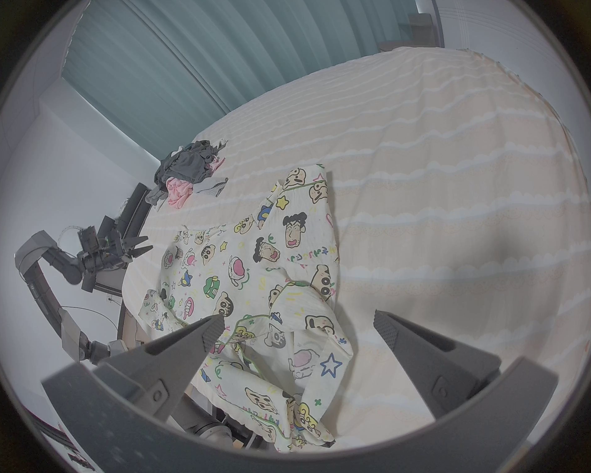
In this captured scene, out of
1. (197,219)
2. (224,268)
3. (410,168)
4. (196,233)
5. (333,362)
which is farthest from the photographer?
(197,219)

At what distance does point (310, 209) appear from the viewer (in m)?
0.26

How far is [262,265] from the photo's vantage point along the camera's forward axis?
271 millimetres

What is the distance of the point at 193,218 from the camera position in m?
0.48

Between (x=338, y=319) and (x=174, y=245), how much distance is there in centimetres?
53.0

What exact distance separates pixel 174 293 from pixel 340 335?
16.13 inches

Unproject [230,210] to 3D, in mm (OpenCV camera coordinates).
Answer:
(-165, -67, 386)

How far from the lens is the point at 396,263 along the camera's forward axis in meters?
0.18

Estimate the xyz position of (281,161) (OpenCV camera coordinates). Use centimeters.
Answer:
(-3.5, -18.7, 37.7)

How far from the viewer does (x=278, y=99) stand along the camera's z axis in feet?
2.15

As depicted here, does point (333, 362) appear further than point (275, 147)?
No

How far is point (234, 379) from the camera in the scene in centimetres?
15.5

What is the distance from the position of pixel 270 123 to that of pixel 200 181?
353 millimetres

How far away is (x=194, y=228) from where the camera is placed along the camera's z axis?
446mm

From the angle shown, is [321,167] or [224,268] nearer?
[321,167]

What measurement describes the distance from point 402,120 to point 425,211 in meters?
0.23

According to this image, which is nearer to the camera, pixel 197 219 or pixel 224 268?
pixel 224 268

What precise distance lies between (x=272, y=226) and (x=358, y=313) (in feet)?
0.63

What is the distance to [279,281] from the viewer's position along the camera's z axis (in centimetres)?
23.7

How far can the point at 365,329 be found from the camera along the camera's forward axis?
0.17m

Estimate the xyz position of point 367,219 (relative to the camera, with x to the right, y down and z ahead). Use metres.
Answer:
(0.105, -0.025, 0.221)

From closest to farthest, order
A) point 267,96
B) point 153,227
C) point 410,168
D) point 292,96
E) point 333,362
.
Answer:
1. point 333,362
2. point 410,168
3. point 292,96
4. point 153,227
5. point 267,96

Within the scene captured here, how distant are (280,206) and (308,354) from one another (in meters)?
0.23
